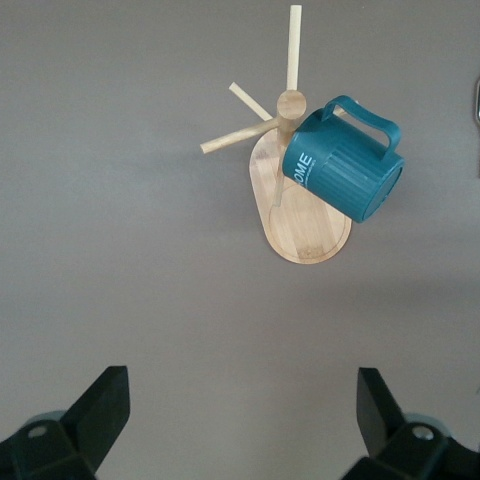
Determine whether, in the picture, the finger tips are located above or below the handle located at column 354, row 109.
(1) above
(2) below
(2) below
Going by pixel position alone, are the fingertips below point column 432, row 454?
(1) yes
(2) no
(2) no
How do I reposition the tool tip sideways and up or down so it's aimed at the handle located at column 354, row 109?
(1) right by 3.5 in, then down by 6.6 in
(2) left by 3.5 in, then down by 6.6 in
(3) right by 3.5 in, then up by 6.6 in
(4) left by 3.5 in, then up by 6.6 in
(3) right by 3.5 in, then up by 6.6 in
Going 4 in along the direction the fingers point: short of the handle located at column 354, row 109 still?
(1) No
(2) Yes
(2) Yes
